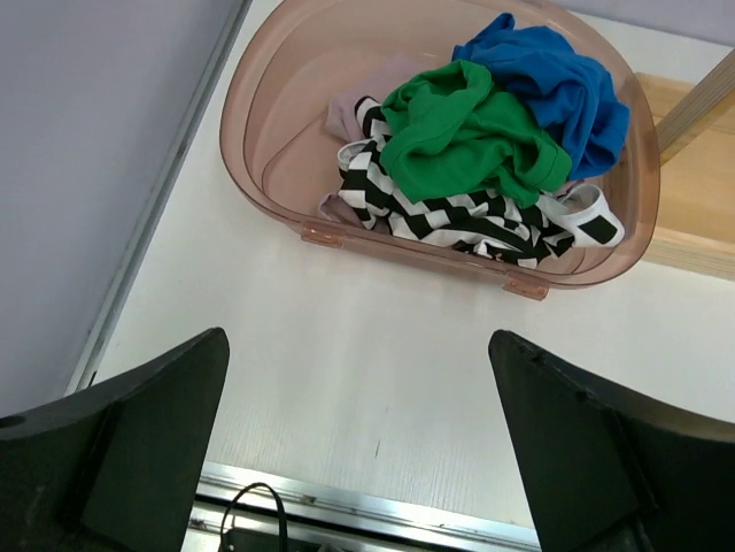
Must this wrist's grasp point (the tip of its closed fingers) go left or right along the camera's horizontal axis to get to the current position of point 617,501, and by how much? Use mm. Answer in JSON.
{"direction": "right", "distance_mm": 45}

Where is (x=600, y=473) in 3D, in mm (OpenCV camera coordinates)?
(43, 36, 82)

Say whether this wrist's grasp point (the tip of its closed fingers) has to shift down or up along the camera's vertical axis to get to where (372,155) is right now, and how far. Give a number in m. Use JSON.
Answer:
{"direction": "up", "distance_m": 0.140}

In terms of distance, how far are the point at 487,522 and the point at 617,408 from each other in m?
0.40

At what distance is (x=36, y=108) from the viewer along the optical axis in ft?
1.12

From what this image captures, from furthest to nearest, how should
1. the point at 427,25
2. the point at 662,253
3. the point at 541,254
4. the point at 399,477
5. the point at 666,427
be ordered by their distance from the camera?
the point at 427,25 → the point at 662,253 → the point at 541,254 → the point at 399,477 → the point at 666,427

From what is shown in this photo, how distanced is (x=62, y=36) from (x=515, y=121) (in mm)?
381

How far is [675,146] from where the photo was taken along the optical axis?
19.03 inches

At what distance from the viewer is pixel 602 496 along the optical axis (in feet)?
0.27

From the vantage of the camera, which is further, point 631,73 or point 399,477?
point 631,73

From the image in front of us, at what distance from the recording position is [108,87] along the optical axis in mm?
421

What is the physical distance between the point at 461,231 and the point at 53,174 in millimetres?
356

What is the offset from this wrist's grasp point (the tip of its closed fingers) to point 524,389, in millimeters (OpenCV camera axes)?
(44, 10, -29)

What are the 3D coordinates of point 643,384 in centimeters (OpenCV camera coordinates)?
(29.3, 11.1, 47.3)

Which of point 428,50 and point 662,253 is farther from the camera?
point 428,50

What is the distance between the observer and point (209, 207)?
0.50 m

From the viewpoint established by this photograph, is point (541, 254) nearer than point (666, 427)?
No

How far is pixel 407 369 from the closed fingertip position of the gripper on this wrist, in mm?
319

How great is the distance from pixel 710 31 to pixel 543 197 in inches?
19.64

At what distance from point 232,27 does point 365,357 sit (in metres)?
0.49

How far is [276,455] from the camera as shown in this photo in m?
0.42

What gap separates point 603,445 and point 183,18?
0.62m

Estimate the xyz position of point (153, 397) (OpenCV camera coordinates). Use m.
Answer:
(-0.045, 0.025, 0.094)

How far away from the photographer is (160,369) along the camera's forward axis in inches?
4.00

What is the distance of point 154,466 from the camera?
0.10 meters

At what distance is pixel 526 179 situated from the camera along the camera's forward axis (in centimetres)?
39.1

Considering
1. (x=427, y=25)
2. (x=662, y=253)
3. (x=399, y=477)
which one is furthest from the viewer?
(x=427, y=25)
